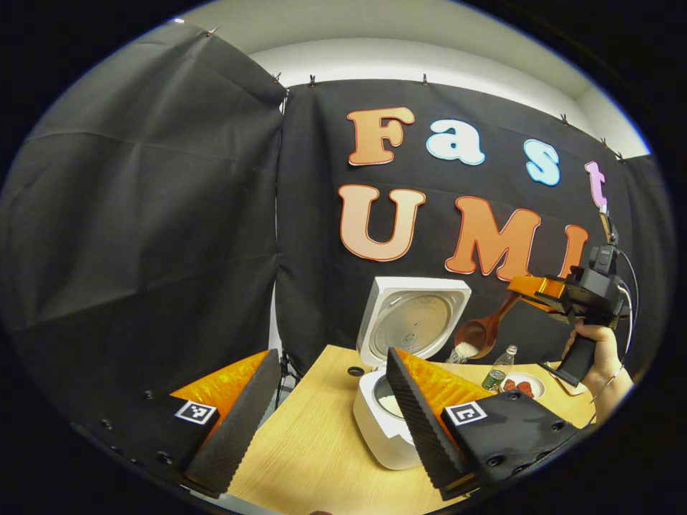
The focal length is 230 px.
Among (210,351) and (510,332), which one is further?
(510,332)

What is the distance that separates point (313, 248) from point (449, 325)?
669 mm

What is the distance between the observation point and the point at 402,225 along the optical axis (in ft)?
2.68

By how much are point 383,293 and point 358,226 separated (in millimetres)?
529

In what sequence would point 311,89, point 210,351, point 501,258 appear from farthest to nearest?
point 311,89, point 501,258, point 210,351

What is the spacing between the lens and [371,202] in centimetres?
85.0

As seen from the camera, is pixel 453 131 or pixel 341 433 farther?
pixel 453 131

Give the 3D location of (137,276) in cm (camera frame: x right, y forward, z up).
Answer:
(-49.3, 38.3, -5.0)

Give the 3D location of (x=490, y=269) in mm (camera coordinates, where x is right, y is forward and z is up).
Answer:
(546, 723, -48)

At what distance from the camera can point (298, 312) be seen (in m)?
1.03

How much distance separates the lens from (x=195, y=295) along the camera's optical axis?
57.8cm

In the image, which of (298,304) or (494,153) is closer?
(494,153)

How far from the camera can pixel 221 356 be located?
671 mm

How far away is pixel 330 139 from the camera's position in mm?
877

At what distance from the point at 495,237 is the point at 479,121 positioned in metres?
0.56

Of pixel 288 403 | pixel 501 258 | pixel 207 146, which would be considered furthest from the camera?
pixel 501 258

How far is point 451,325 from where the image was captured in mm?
474

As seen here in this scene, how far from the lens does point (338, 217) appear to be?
3.030 feet

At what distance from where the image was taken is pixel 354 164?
85.6 cm

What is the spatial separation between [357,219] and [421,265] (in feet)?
1.03

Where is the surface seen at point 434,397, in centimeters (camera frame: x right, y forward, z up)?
(4.4, 8.3, -7.5)

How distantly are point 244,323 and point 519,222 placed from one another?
3.779 feet

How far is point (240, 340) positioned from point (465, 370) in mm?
871
